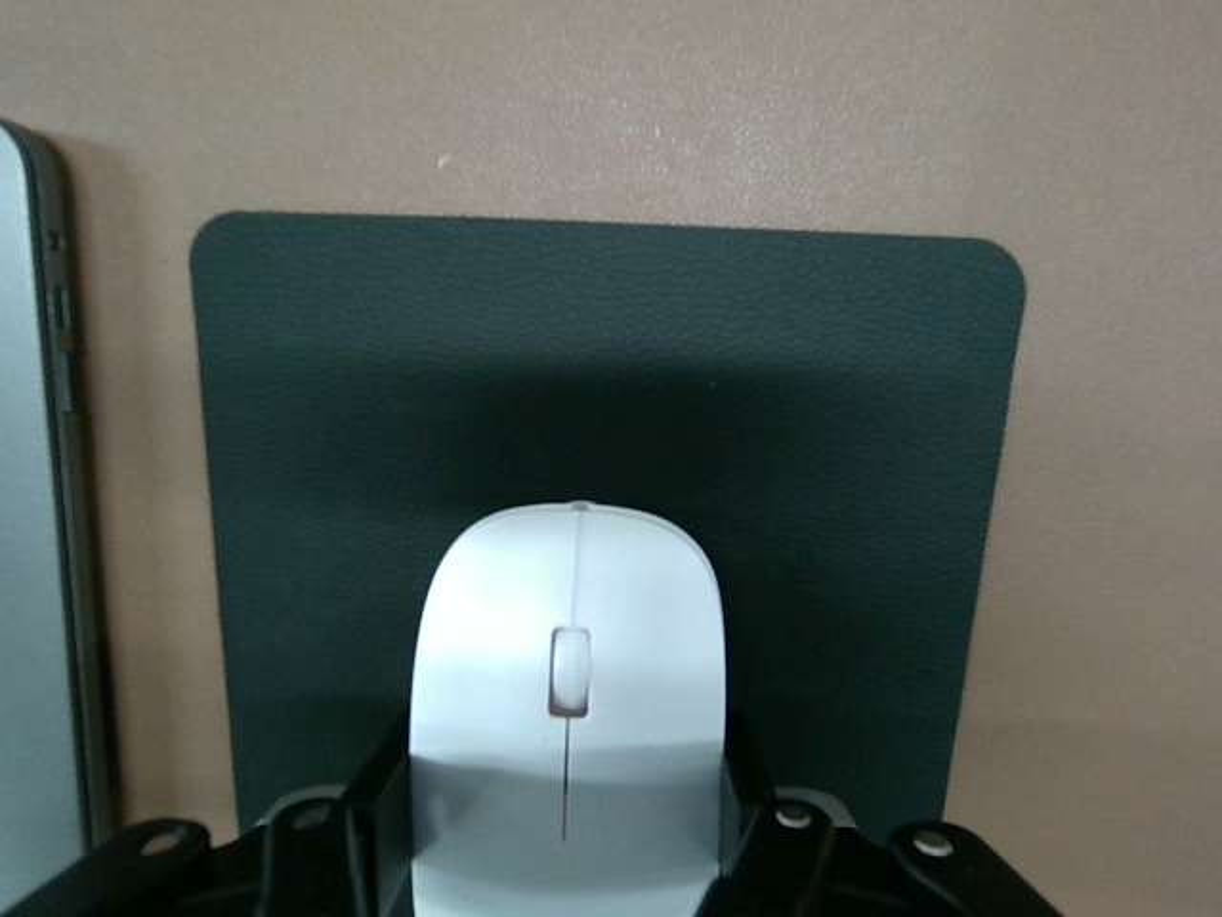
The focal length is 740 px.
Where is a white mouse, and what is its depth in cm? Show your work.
Position in the image: (566, 734)
Opposite edges: (411, 709), (724, 709)
Span in pixels = 724 - 411 = 313 px
Physical span ≈ 5.5 cm
Depth = focal length · physical span / span in pixels = 740 · 5.5 / 313 = 13.0 cm
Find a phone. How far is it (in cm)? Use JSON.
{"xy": [58, 801], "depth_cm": 15.9}
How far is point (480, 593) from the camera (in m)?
0.131
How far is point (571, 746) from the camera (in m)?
0.128
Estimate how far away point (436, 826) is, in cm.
12.8
